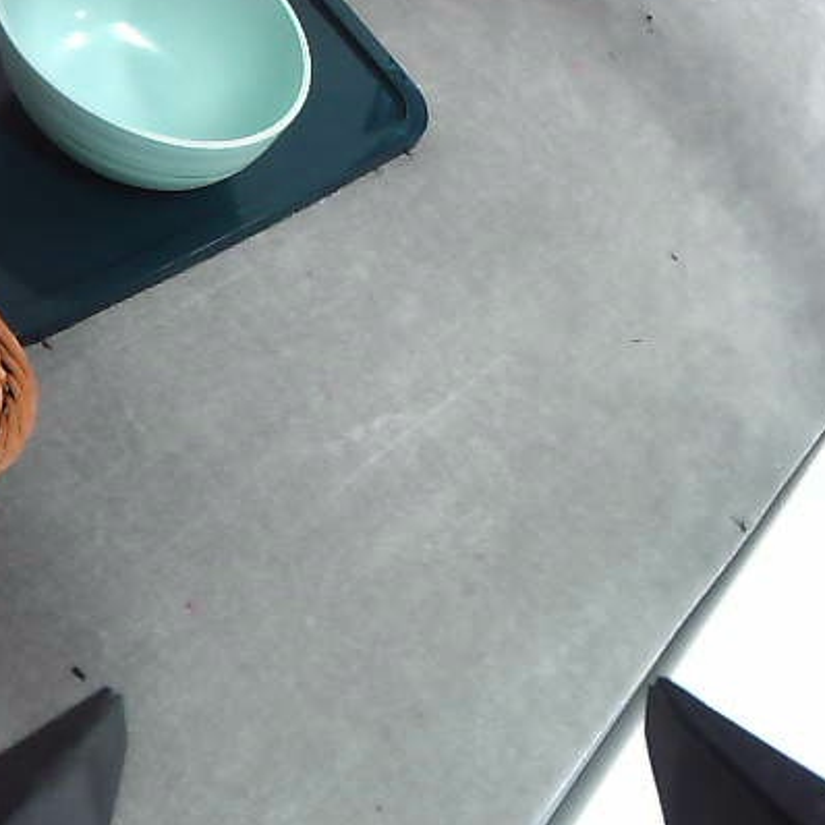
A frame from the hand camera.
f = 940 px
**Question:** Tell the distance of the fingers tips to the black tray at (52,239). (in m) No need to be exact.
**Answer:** The distance from the fingertips to the black tray at (52,239) is 0.30 m.

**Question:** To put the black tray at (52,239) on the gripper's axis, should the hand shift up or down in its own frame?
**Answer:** For pointing at the black tray at (52,239), the required vertical shift in gripper coordinates is up.

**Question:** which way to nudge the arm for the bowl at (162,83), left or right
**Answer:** Horizontally, the bowl at (162,83) is offset from the gripper to the left.

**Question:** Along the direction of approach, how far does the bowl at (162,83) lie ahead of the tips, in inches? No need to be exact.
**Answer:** The along-axis distance from the fingertips to the bowl at (162,83) works out to 13 in.

